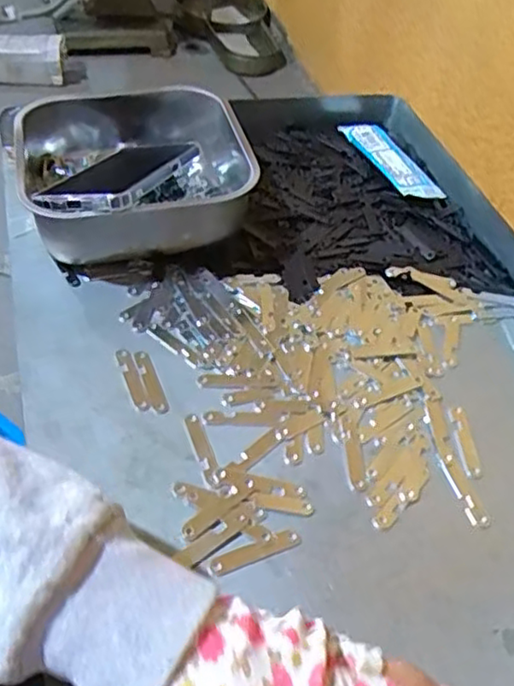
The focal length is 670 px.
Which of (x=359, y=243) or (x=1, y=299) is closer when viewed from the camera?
(x=359, y=243)

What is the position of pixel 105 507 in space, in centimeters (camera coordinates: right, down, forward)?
(-6.5, 7.0, 28.1)

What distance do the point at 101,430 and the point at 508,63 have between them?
152.1 cm

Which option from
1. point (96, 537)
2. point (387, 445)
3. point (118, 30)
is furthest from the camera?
point (118, 30)

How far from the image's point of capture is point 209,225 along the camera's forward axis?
0.497 m

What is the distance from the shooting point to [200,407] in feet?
1.400

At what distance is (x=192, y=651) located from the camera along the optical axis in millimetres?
256

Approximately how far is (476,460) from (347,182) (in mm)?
287

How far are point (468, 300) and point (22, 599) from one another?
406mm

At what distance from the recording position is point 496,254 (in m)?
0.574

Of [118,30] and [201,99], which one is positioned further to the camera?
[118,30]

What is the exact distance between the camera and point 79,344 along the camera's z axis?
45.9cm

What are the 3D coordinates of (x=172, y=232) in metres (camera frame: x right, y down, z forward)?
(-0.063, -0.082, 0.493)

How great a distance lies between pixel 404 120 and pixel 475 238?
0.559 ft

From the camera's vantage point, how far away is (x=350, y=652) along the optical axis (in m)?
0.302

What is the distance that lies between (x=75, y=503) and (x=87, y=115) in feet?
1.329

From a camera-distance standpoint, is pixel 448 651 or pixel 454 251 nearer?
pixel 448 651

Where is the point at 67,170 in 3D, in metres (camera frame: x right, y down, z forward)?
(-0.163, -0.148, 0.565)

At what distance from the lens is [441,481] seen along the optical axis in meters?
0.417

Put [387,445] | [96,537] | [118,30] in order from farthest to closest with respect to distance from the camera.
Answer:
[118,30]
[387,445]
[96,537]

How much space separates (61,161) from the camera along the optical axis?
1.868 ft

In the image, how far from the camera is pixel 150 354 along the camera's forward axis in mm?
458

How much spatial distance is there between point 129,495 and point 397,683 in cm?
16.8
